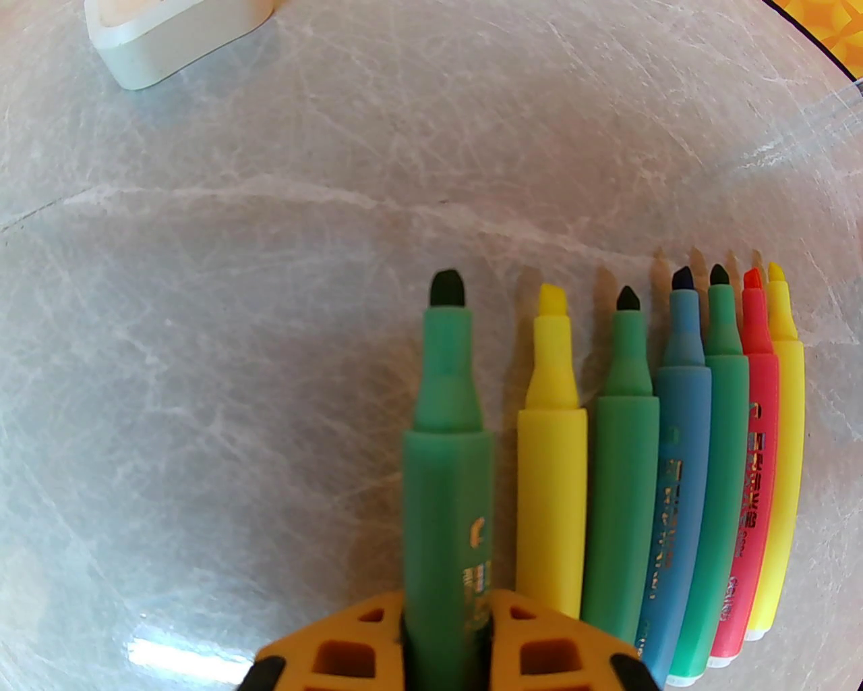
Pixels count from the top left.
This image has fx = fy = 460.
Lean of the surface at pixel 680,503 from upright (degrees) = 72°
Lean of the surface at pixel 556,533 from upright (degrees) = 77°
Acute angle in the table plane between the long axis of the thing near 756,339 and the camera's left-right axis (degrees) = 88°
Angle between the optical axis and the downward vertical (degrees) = 11°
